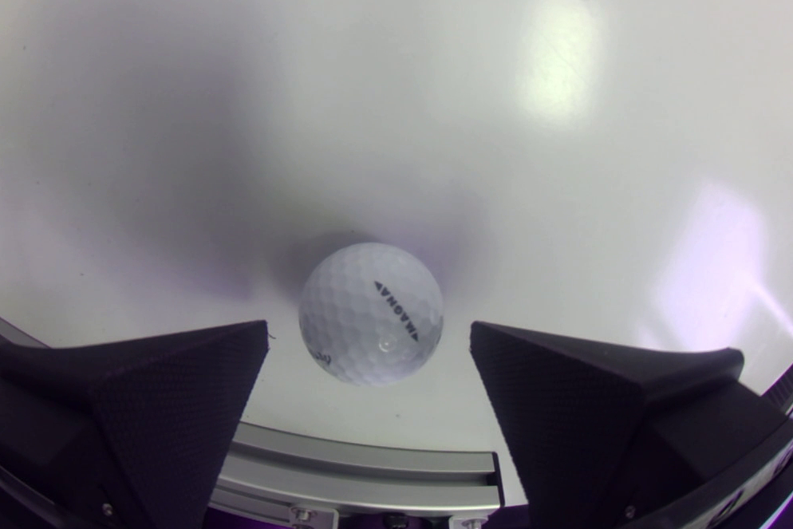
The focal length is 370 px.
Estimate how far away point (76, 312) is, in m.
0.15
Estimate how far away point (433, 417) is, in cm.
16.6
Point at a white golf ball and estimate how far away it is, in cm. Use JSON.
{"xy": [370, 314], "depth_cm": 9.2}
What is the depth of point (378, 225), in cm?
11.7
